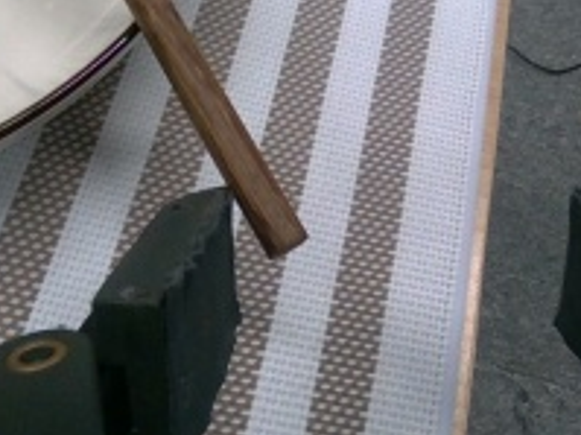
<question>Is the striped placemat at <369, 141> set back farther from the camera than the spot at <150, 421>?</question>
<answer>Yes</answer>
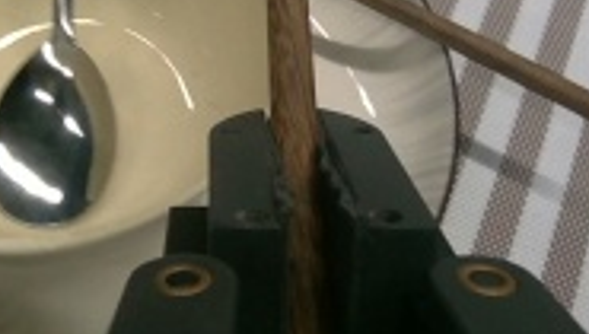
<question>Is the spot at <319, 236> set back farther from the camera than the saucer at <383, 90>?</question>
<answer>No</answer>
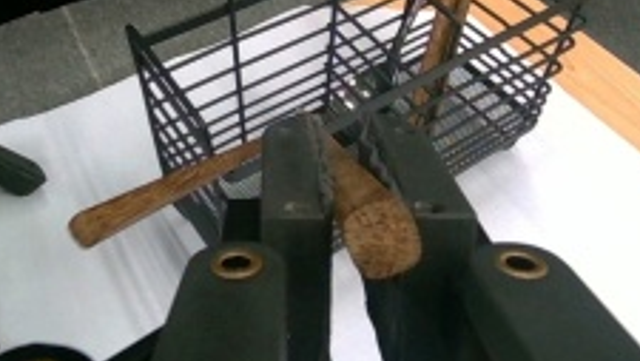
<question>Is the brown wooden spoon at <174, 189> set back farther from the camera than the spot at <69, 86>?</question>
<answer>No</answer>
